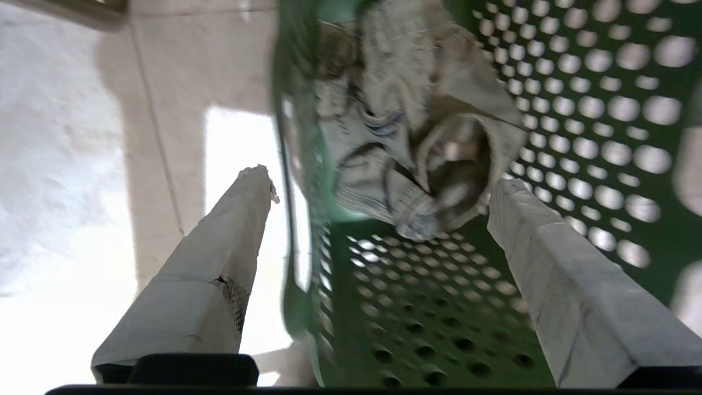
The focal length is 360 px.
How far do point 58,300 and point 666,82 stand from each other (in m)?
0.728

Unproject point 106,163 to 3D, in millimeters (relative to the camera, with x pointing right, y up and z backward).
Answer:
(-329, 51, -478)

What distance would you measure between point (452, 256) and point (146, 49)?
0.465 meters

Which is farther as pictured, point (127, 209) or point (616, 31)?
point (127, 209)

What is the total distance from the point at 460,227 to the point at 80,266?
21.19 inches

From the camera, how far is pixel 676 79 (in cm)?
22.6

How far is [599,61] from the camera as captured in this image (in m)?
0.274

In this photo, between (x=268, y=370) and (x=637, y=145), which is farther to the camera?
(x=268, y=370)

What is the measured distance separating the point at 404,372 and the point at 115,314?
18.36 inches

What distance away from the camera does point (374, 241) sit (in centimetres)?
49.4

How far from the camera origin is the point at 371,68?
40.4cm

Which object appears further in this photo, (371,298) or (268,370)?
(268,370)

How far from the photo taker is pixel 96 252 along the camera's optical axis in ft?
1.663

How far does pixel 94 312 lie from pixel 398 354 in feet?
1.566

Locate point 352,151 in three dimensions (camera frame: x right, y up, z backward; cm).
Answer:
(0.3, 6.7, -48.1)

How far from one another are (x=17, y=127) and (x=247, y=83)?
0.289 m

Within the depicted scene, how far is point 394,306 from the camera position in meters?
0.376

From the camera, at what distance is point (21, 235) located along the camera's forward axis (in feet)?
1.575

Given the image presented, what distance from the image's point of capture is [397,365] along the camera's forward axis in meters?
0.307

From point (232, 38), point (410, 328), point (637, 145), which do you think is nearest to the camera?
point (637, 145)

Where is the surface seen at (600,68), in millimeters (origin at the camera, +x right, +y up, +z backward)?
(196, 104, -274)

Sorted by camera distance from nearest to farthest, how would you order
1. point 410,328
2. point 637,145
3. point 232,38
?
point 637,145 → point 410,328 → point 232,38

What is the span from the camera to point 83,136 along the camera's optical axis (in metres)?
0.464
